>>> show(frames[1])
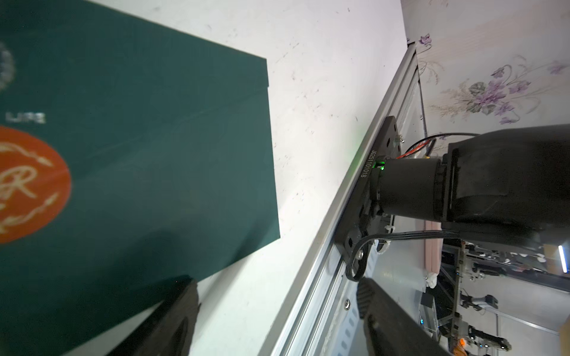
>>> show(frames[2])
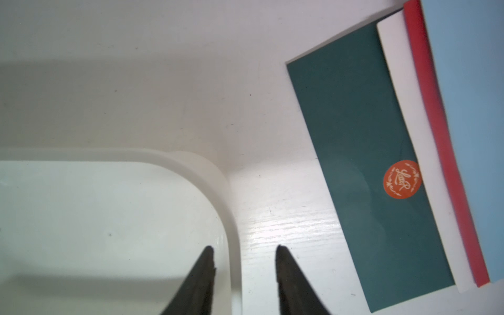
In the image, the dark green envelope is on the right.
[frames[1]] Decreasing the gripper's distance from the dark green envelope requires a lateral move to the left.
